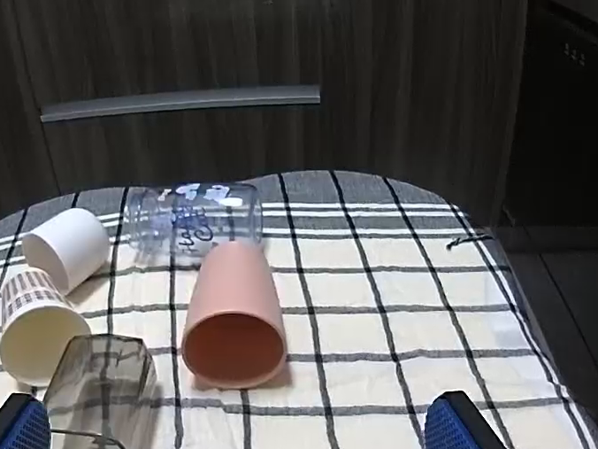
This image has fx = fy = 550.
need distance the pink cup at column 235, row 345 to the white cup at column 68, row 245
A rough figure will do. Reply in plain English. ~18 cm
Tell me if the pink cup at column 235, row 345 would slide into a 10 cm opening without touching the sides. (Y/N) Y.
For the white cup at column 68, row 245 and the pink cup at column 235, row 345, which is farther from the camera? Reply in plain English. The white cup lies farther out.
